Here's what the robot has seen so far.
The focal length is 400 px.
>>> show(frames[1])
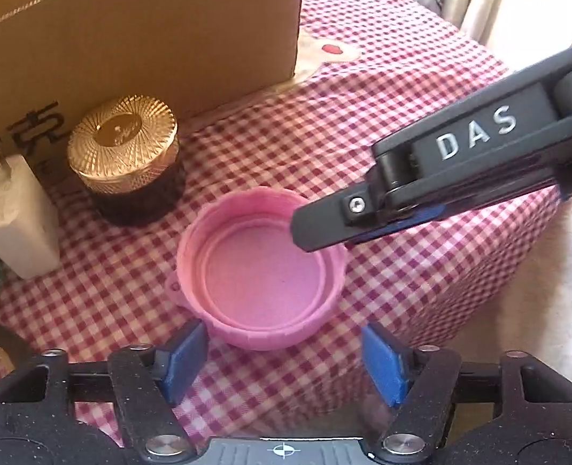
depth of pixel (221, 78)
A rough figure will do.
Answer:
Roughly 23 cm.
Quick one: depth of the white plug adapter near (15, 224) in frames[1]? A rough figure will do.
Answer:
Roughly 15 cm.
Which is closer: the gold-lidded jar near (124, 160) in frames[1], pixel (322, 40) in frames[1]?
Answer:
The gold-lidded jar near (124, 160) in frames[1].
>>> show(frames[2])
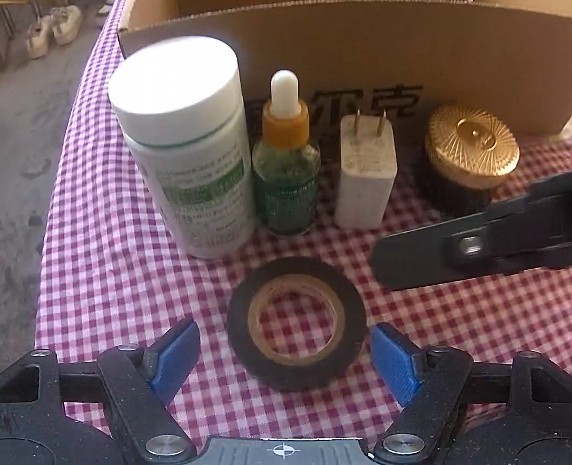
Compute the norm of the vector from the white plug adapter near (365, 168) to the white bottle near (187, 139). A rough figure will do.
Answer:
Roughly 9 cm.
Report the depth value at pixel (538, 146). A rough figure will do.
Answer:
Roughly 26 cm.
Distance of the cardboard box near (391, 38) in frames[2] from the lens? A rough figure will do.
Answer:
Roughly 17 cm.
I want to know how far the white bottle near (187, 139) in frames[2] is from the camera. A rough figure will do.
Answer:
Roughly 14 cm.
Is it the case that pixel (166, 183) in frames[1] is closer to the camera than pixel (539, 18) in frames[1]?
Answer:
Yes.
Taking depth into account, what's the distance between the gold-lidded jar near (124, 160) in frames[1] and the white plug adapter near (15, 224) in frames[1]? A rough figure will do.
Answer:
Roughly 6 cm.
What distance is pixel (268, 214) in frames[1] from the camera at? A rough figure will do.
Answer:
Roughly 19 cm.
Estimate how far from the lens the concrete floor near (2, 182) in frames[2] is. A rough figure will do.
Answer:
Roughly 85 cm.
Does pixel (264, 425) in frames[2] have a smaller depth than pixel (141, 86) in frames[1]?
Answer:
Yes.
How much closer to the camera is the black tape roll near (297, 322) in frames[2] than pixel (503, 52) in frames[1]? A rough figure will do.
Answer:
82 cm.
